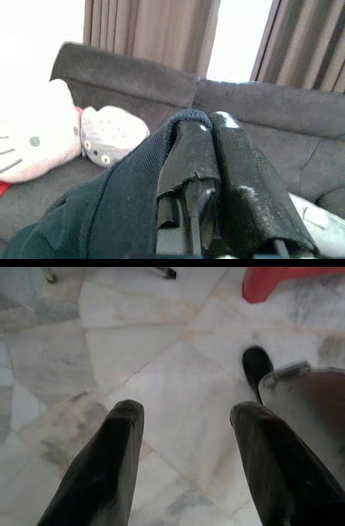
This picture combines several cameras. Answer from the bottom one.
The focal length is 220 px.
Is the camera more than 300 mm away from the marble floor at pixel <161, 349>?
Yes.
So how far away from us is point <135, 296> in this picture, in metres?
I'd estimate 0.662 m.
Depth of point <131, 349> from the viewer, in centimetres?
It's 67.5 cm away.
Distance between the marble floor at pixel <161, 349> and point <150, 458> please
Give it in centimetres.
They're about 33.7 cm apart.
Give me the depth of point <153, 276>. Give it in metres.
About 0.648 m from the camera.
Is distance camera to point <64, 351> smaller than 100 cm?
Yes.
